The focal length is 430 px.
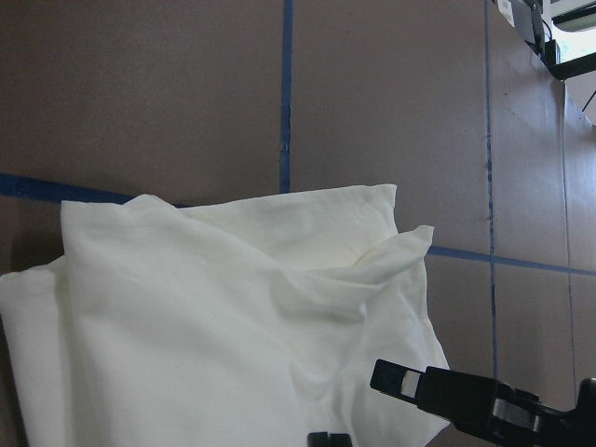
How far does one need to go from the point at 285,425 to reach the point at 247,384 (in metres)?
0.040

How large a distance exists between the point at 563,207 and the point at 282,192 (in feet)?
2.663

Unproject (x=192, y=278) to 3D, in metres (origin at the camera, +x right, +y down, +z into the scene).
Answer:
(-0.058, 0.029, 0.235)

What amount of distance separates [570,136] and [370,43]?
0.804 meters

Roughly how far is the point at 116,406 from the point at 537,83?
35.97 inches

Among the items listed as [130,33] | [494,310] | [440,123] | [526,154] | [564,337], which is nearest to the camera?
[130,33]

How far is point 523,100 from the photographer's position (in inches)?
30.09

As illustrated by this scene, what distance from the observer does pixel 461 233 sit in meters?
0.538

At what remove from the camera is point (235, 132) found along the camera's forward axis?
0.966 ft

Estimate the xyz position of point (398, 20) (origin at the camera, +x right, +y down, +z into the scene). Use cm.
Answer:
(10.7, -22.1, 46.6)

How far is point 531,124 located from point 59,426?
840 mm

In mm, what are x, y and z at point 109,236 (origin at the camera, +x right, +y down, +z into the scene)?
(-89, 5, 205)

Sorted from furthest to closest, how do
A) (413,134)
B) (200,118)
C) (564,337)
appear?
1. (564,337)
2. (413,134)
3. (200,118)

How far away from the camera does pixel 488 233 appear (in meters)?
0.600

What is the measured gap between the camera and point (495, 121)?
654 mm

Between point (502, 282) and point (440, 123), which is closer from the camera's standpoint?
point (440, 123)

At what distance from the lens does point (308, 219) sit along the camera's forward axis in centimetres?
33.5

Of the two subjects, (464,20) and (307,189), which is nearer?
(307,189)

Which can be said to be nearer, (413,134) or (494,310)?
(413,134)

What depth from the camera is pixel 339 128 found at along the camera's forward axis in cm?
37.8

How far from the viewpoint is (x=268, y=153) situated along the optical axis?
316 millimetres

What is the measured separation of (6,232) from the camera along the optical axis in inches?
7.74

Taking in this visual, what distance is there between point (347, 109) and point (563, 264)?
709mm
